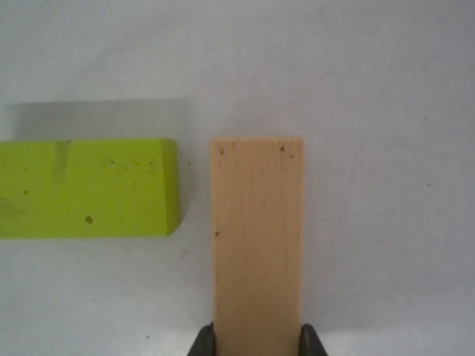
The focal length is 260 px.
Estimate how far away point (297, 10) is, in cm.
8.4
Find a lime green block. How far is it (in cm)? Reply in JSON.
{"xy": [98, 188], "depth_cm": 7.8}
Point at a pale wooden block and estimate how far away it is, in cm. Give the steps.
Pixel: (255, 165)
Opposite edges: (214, 276), (301, 274)
Apparent span = sqrt((301 - 214)**2 + (276 - 274)**2) = 87 px
Physical span ~ 2.8 cm
Depth = focal length * physical span / apparent span = 260 * 2.8 / 87 = 8.4 cm
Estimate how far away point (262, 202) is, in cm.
8.0
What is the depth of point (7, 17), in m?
0.085
